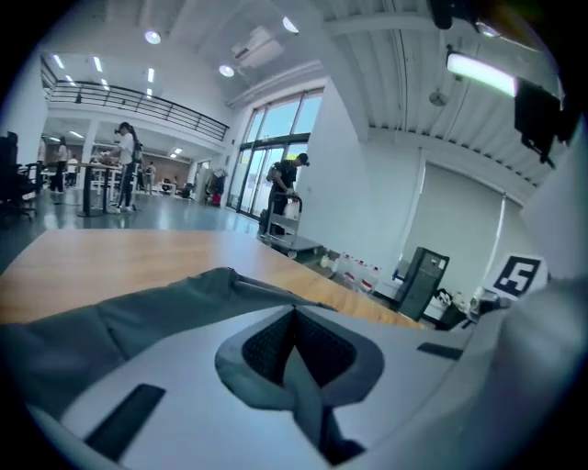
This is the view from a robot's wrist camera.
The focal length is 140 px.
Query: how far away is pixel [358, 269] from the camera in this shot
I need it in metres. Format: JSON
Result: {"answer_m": 2.145}
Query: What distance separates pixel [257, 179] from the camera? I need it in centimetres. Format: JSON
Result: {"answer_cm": 421.5}
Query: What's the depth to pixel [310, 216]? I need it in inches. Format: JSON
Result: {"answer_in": 113.2}
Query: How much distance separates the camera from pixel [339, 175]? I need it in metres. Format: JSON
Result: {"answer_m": 2.519}
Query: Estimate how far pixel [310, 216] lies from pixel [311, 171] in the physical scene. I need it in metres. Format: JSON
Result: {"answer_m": 1.006}
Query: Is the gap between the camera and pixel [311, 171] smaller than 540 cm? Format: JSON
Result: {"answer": true}
